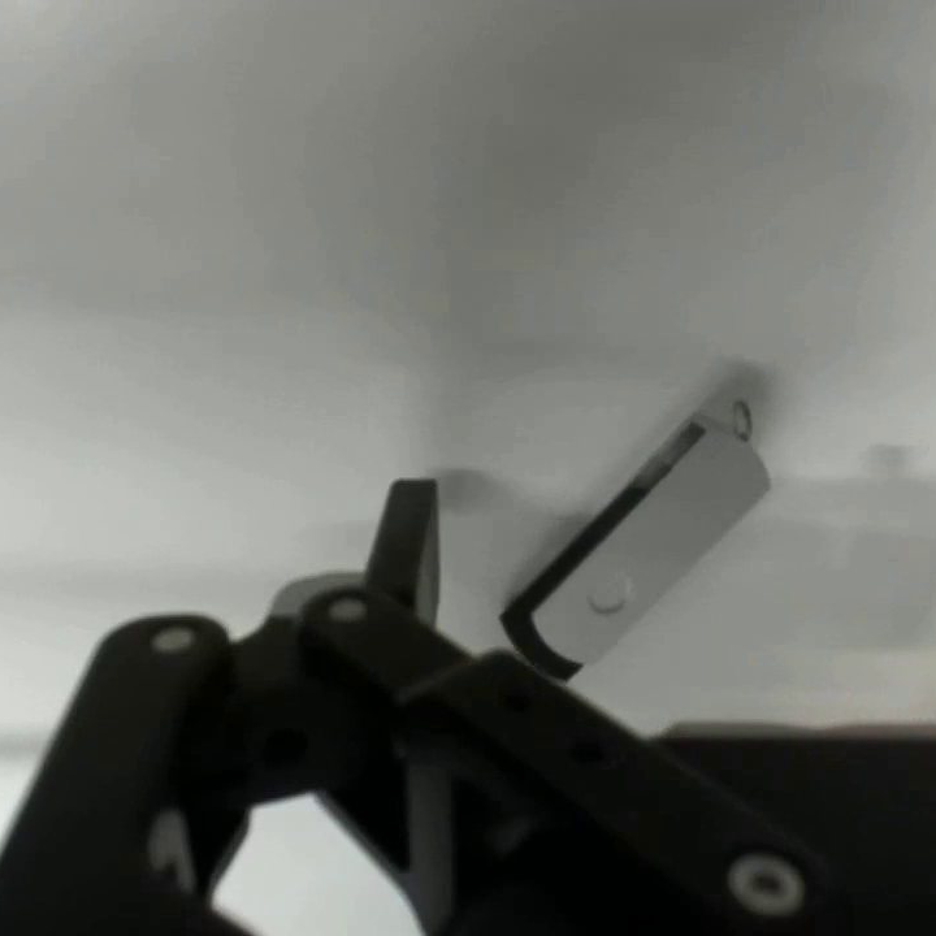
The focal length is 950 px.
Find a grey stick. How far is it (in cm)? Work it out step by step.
Position in the image: (650, 553)
Edges: (615, 496), (691, 569)
Span in the image = √((691 - 615)² + (569 - 496)²) = 105 px
True span ≈ 2.0 cm
Depth = focal length × true span / span in the image = 950 × 2.0 / 105 = 18.1 cm
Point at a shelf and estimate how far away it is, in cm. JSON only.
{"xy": [73, 429], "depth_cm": 14.3}
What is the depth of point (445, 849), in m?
0.099
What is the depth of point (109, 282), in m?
0.136
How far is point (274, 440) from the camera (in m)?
0.151
